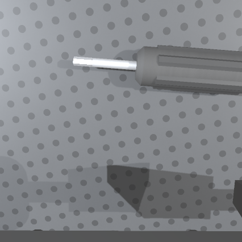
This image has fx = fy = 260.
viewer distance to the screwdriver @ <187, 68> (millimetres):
125
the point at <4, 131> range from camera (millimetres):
156
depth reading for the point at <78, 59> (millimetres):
133
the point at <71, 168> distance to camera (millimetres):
161
